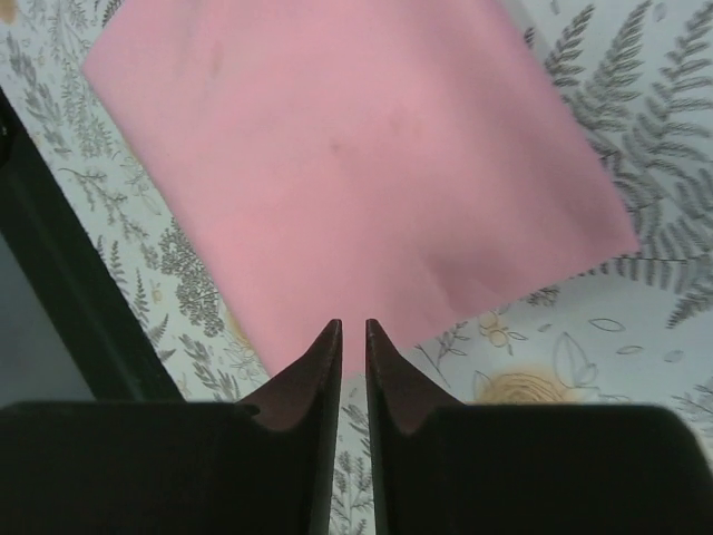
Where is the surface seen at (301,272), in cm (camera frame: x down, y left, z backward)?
(0.0, 2.8, -22.2)

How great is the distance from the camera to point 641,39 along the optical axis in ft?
0.51

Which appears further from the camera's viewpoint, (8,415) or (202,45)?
(202,45)

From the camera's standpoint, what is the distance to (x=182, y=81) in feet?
0.74

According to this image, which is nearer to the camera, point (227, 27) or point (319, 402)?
point (319, 402)

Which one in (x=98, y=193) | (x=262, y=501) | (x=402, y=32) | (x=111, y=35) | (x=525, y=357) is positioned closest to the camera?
(x=262, y=501)

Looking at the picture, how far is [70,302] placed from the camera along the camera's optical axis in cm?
39.1

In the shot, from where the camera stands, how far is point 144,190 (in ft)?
1.00

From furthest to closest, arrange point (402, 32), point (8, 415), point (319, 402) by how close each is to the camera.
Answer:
point (402, 32) > point (319, 402) > point (8, 415)

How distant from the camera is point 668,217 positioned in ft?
0.53

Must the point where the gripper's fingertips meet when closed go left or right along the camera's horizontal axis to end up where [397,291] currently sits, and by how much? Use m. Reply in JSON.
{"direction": "right", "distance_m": 0.021}

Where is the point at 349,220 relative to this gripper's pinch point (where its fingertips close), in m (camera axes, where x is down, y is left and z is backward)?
(-0.044, 0.002, -0.056)

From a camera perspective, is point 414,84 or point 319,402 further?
point 414,84

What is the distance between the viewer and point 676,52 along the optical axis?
151 mm

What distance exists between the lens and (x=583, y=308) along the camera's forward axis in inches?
7.28

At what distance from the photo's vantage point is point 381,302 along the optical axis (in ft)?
0.70

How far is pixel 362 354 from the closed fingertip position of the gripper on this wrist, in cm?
8.0

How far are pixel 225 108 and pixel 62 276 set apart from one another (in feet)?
0.90

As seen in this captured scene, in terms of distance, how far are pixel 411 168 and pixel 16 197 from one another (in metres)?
0.40

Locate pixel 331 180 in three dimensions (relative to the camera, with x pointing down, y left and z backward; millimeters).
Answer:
(-43, 12, -203)

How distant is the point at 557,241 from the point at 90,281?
36.3cm

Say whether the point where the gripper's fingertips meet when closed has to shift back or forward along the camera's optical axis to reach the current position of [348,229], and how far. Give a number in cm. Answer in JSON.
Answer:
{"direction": "forward", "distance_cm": 5.7}

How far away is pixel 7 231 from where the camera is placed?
41.9 centimetres

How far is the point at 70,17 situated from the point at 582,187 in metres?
0.35

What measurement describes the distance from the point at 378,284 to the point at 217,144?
108 millimetres

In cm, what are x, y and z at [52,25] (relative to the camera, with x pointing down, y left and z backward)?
(-17.9, 22.0, -31.3)
